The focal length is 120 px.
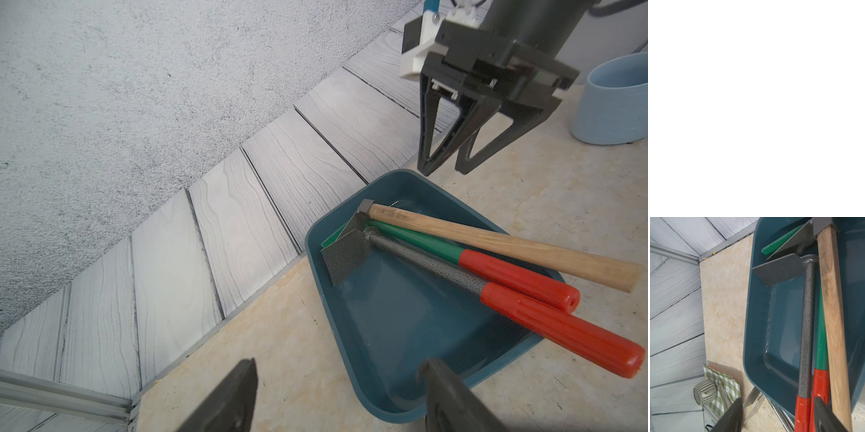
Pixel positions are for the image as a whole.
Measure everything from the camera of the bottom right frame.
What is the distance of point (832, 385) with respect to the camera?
134mm

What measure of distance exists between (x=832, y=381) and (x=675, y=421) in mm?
835

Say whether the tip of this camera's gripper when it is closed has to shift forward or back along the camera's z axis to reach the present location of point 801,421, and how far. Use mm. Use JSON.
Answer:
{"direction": "forward", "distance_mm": 84}

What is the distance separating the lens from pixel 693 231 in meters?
0.495

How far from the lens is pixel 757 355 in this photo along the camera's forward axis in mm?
315

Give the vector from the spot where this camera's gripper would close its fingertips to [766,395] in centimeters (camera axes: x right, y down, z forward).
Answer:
(0.3, 8.8, 16.3)

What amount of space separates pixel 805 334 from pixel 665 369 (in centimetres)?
70.5

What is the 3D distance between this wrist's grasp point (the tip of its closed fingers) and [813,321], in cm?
13.1

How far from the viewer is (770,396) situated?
24.9cm

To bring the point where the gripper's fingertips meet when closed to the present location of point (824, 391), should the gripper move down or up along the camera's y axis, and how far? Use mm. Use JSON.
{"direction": "down", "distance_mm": 33}

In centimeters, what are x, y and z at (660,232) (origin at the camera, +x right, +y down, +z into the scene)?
(-33.2, -30.3, 51.6)

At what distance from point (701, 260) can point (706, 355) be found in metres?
0.444

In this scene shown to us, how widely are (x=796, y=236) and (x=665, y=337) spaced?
0.681 m

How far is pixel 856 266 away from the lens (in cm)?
17.8

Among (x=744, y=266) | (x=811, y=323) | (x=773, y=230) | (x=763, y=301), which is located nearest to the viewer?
(x=811, y=323)

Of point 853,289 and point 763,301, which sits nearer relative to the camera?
point 853,289

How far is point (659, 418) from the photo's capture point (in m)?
0.643

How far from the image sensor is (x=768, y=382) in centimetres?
27.8

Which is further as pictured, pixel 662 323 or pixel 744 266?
pixel 662 323

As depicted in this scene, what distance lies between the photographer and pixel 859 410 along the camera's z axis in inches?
7.30

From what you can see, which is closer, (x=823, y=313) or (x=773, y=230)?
(x=823, y=313)

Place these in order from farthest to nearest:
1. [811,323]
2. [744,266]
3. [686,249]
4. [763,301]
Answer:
[686,249] → [744,266] → [763,301] → [811,323]

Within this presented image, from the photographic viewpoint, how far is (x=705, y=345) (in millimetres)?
727

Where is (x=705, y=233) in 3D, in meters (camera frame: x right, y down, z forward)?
(-0.180, -0.304, 0.494)

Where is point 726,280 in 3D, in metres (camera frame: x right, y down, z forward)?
(-0.113, -0.155, 0.500)

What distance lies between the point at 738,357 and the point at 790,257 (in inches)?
14.88

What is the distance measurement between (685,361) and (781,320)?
59.4 cm
